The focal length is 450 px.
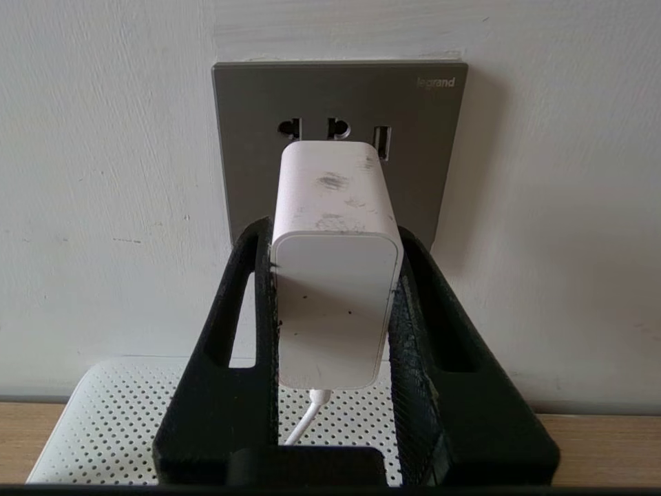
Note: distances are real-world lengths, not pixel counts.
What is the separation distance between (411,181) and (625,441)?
8.75 inches

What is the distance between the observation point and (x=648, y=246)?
0.204 meters

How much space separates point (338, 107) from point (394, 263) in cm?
6.9

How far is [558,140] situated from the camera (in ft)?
0.564

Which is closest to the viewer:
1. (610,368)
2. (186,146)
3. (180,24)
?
(180,24)

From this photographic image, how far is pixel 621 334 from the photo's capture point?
239mm

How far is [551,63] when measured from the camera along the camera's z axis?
15.5 cm

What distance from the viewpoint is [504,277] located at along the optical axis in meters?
0.212

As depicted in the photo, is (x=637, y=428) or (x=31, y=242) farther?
(x=637, y=428)

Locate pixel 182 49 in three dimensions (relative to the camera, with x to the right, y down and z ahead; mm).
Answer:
(-50, -66, 146)

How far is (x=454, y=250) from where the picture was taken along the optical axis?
0.201 m

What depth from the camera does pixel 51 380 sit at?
0.243 m

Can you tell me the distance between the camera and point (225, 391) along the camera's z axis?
0.072 metres

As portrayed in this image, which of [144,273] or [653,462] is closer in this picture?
[144,273]

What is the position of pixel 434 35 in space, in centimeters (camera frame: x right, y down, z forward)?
(3.3, -6.8, 14.7)

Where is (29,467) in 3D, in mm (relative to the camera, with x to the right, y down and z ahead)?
(-154, 113, 212)

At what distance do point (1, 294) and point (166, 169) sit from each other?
0.117 m

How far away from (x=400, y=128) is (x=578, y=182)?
0.079 metres

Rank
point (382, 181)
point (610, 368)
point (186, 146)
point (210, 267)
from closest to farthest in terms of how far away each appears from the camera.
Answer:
point (382, 181)
point (186, 146)
point (210, 267)
point (610, 368)

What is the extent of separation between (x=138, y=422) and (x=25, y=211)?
0.108m

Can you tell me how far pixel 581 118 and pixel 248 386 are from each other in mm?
155

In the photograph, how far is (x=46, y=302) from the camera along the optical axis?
209 mm

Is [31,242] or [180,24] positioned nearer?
[180,24]
